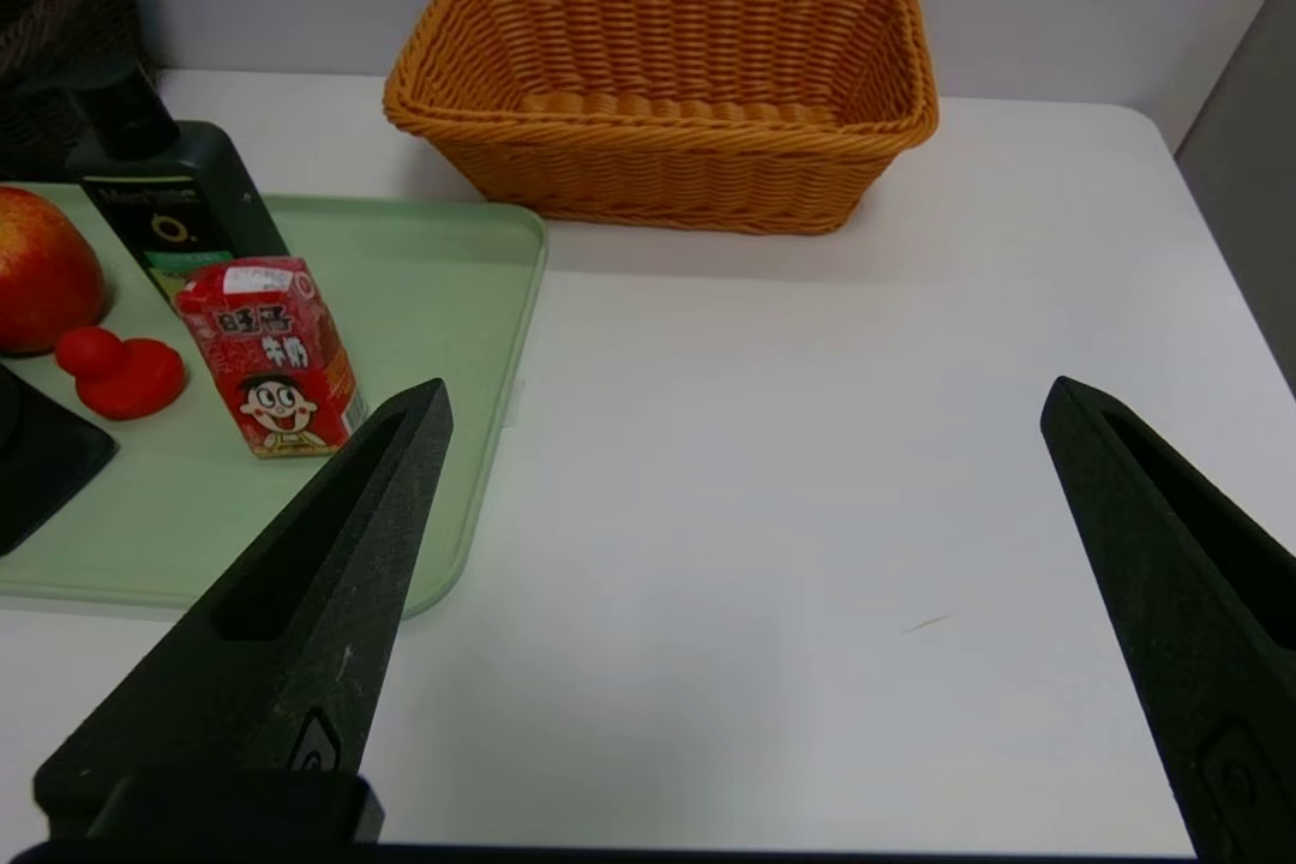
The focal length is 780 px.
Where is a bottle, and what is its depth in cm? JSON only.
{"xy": [156, 166], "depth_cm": 34.8}
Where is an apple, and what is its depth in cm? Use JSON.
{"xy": [1, 265], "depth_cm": 36.9}
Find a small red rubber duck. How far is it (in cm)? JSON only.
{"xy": [129, 373], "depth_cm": 37.5}
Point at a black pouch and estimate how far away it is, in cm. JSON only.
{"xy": [1, 451], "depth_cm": 33.7}
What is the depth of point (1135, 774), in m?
0.286
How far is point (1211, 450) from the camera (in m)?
0.374
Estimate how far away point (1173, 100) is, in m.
0.555
